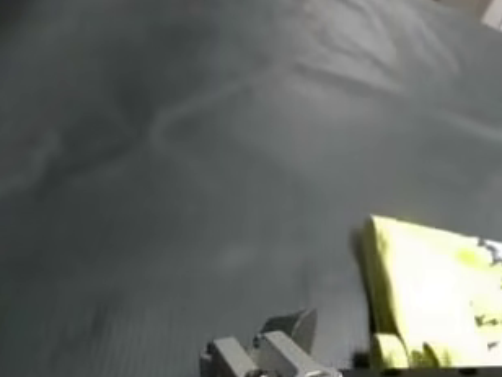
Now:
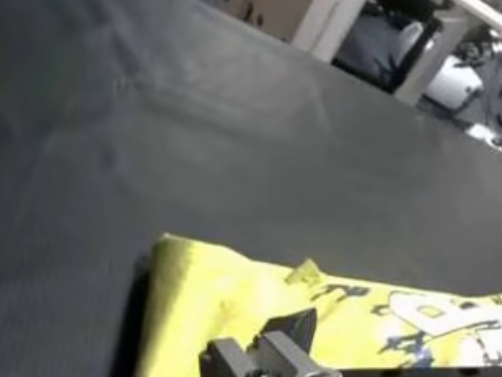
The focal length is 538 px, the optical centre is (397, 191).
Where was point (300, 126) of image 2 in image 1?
out of view
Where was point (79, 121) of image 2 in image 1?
[488, 166]
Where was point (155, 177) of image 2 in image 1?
out of view
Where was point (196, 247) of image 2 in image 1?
out of view
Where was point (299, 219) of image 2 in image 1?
out of view
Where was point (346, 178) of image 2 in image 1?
out of view
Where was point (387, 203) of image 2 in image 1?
out of view
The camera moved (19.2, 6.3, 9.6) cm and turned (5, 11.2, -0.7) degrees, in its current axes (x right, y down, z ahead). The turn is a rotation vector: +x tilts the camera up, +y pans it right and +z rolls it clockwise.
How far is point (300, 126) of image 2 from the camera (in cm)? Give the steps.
Match in image 1: out of view, so can't triangulate
Depth ≈ 49.2 cm
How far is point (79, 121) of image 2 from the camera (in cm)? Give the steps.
Match in image 1: (488, 166)
Lens distortion: small
Without the rotation = (488, 166) rotated by (-5, -11.2, 0.7) degrees = (382, 214)
Disparity in x = 382 − 79 = 303 px
Pixels from centre = 382 − 397 = -15 px
Depth = (focal length × move right − pixels from centre × move ahead) / disparity = (538 × 19.2 − (-15) × 9.6) / 303 = (10329.6 − (-144)) / 303 = 10473.6 / 303 = 34.6 cm
